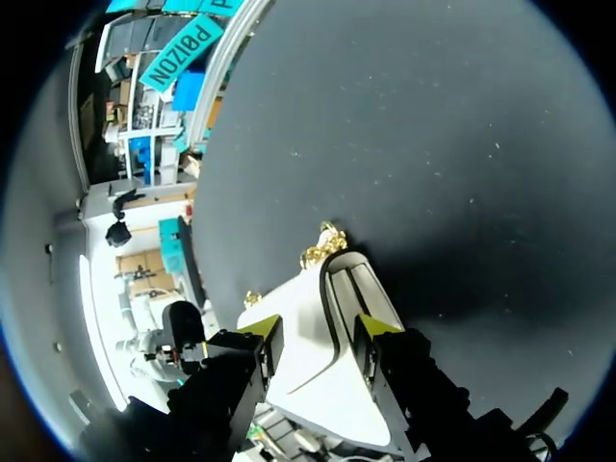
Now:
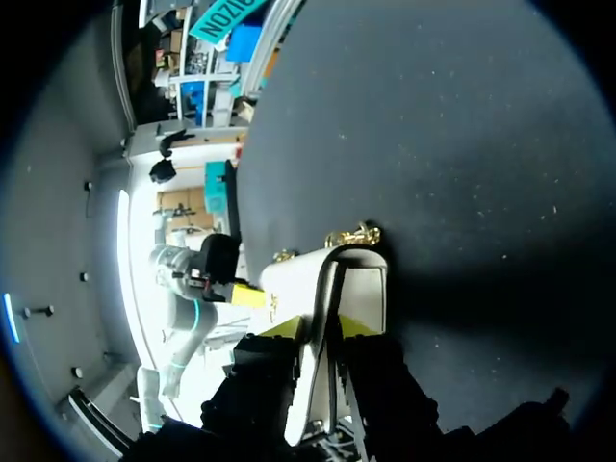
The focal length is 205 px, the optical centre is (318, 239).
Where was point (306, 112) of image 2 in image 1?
[255, 144]
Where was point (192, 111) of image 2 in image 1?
[140, 169]
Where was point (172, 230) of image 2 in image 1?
[135, 295]
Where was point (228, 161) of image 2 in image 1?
[180, 217]
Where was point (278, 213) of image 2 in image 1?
[240, 251]
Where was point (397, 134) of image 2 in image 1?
[344, 138]
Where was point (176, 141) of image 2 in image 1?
[128, 202]
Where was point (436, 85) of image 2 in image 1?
[372, 89]
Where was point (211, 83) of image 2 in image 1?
[156, 138]
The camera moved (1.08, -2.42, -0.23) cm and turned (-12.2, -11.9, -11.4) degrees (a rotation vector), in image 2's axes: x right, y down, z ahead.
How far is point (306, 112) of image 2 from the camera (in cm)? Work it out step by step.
Match in image 1: (255, 144)
Lens distortion: too large to triangulate
Depth: about 21.0 cm
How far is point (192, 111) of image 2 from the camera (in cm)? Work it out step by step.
Match in image 1: (140, 169)
Lens distortion: too large to triangulate
Depth: about 262.4 cm
